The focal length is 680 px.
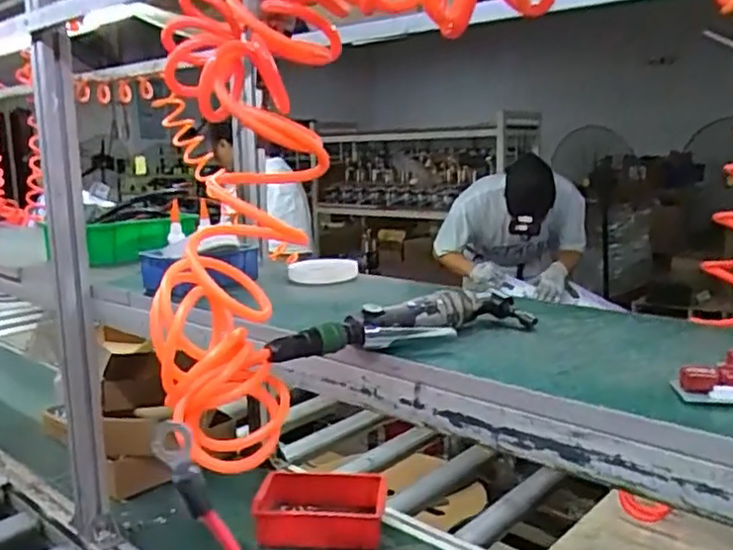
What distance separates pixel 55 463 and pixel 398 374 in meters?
0.986

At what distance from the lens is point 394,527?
1.038m

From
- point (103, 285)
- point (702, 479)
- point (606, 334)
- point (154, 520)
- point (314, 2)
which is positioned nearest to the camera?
point (702, 479)

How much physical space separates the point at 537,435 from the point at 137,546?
72.3 cm

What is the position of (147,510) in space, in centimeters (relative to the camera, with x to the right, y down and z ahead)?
(-34.8, 37.5, 108.3)

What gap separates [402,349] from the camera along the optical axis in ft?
2.089

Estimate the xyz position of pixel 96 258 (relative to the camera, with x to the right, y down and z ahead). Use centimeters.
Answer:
(-45.5, -2.7, 114.1)

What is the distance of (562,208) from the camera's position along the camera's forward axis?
7.308 feet

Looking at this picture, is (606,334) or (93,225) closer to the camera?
(606,334)

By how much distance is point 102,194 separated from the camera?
112.5 cm

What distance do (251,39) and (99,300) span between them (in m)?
0.573

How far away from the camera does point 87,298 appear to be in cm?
94.8

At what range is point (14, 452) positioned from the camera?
4.499ft

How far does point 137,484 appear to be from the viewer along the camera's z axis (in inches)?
44.31

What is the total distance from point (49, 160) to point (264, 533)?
61.5 centimetres

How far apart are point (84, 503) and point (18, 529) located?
195mm

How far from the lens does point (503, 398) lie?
546mm

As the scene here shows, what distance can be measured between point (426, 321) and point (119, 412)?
27.53 inches

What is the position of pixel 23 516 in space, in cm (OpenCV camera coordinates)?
(-56.5, 39.9, 111.8)

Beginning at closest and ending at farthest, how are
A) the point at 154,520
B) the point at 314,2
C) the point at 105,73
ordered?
the point at 314,2 → the point at 154,520 → the point at 105,73

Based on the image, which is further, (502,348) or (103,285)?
(103,285)

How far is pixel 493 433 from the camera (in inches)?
21.95
